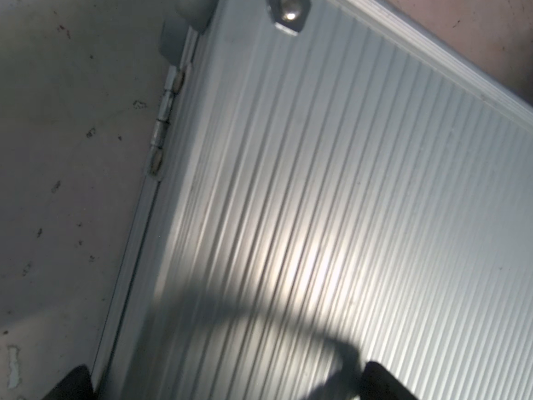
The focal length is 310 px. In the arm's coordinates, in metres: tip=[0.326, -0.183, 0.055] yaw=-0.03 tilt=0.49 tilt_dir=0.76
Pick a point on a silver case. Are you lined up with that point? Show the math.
Silver case: pixel (367, 207)
Spot straight below the gripper: (230, 356)
Gap right in the image ≈ 0.038 m
Gap up in the image ≈ 0.043 m
Image right, in the arm's axes = (cos(yaw), sin(yaw)) = (cos(-0.03), sin(-0.03)) = (1.000, -0.030)
Image up, in the arm's axes = (-sin(yaw), cos(yaw)) = (0.030, 1.000)
Move = gap right × image right + gap up × image up = 0.038 × (1.000, -0.030) + 0.043 × (0.030, 1.000) = (0.039, 0.042) m
Target = tip + move = (0.326, -0.183) + (0.039, 0.042) = (0.365, -0.141) m
Length of the move = √(0.039² + 0.042²) = 0.057 m
Lined up (within 0.02 m)? 0.057 ≥ 0.02, so no
